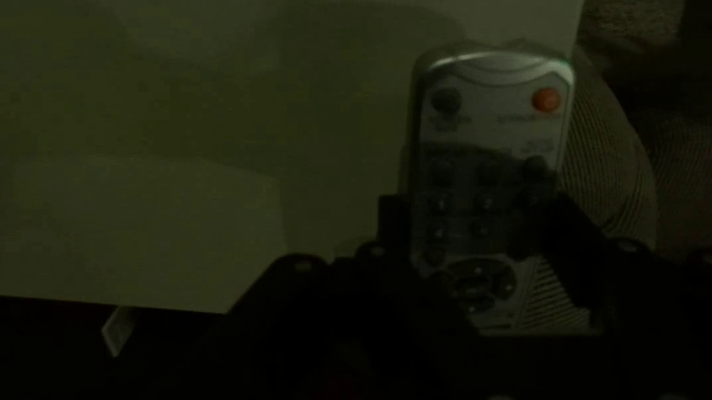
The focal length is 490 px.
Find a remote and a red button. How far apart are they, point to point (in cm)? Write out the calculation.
Remote: pixel (491, 113), depth ≈ 14.3 cm
Red button: pixel (547, 96), depth ≈ 14.1 cm
Offset in the image plane ≈ 1.6 cm
Depth offset = 14.3 − 14.1 = 0.2 cm
Straight-line distance = √(offset in the image plane² + depth offset²) = √(1.6² + 0.2²) = 1.6 cm
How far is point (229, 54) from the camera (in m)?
0.177
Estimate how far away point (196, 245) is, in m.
0.231
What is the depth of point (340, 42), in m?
0.171
